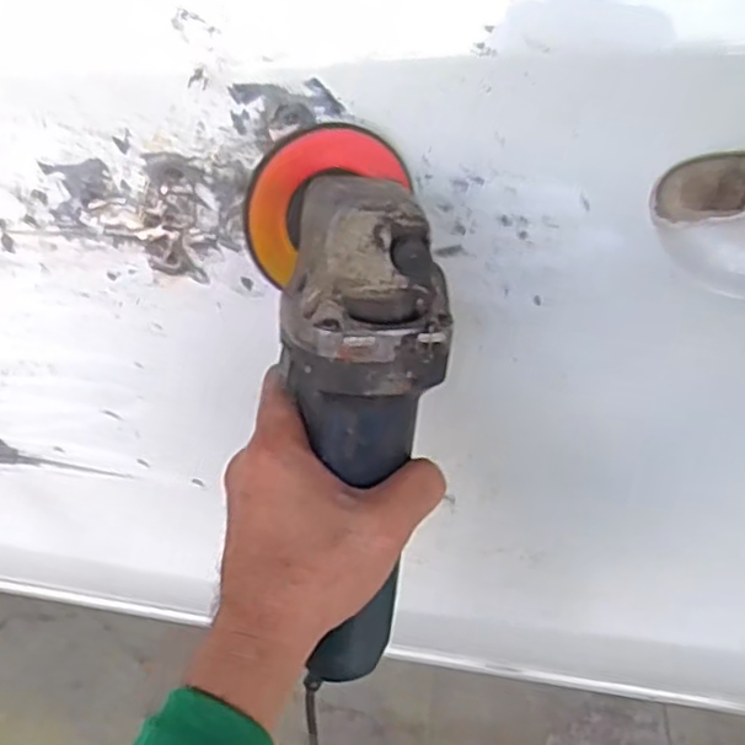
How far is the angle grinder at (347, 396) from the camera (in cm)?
36.3
